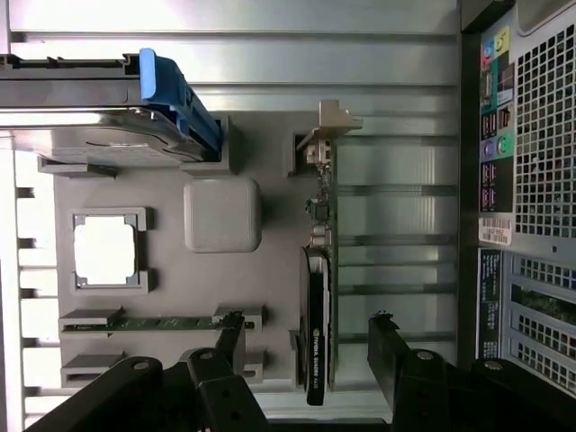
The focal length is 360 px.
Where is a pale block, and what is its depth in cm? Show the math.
Pixel: (222, 214)
Endpoints: (183, 214), (260, 212)
Size in pixels = sqrt((260 - 183)^2 + (214 - 212)^2) = 77 px
True size ≈ 2.9 cm
Depth = focal length * true size / size in pixels = 360 * 2.9 / 77 = 13.6 cm
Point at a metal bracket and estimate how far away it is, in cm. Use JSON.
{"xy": [328, 126], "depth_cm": 15.4}
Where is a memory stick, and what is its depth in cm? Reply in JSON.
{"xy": [152, 321], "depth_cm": 26.4}
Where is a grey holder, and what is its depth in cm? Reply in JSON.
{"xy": [171, 278], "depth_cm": 27.3}
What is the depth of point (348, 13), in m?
0.27
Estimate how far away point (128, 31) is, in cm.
27.3
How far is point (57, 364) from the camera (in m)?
0.28
